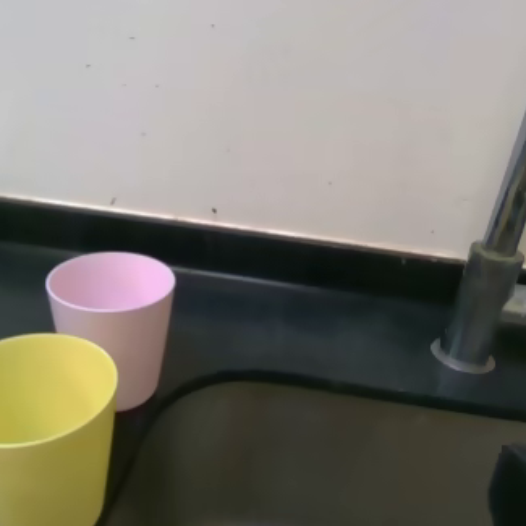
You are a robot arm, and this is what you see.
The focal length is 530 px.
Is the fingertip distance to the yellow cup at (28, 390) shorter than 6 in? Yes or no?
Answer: no
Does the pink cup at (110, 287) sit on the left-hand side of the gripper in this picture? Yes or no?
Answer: yes
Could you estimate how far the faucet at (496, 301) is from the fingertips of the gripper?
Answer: 33.2 cm
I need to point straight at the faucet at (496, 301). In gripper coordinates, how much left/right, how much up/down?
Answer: right: 17.7 cm, down: 11.7 cm
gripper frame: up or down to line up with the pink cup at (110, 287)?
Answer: down
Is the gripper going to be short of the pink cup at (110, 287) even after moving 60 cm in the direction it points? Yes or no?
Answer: no
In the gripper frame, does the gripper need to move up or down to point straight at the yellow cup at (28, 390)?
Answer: down
